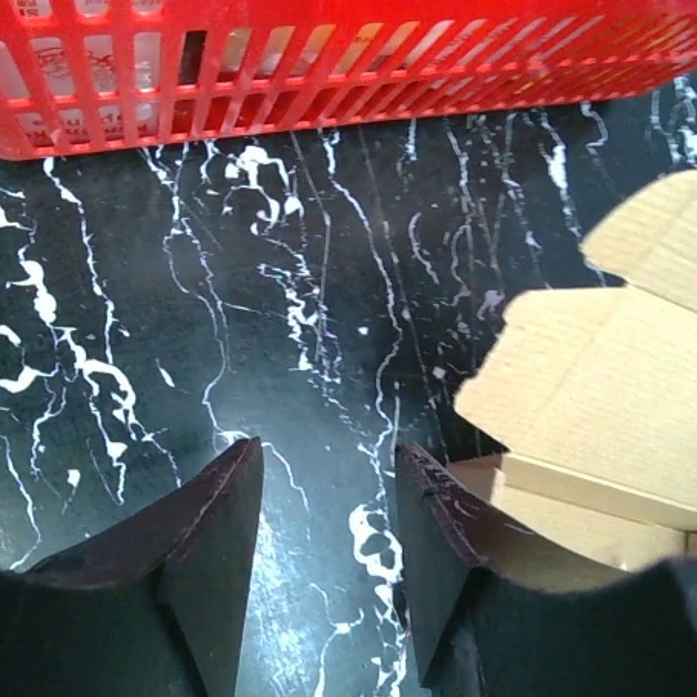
Q1. gripper needs to avoid the basket near [49, 77] — move left or right?
a: left
b: right
A1. b

Q2. Which lateral direction should the cardboard near [654, 406] be displaced in so that it is horizontally centred in the frame, the camera remaining stationary?
a: right
b: left
A2. b

Q3. Determine whether a 0.11 m forward translation of the gripper leaves the fingertips short of the point level with the cardboard near [654, 406].
a: No
b: Yes
A3. a

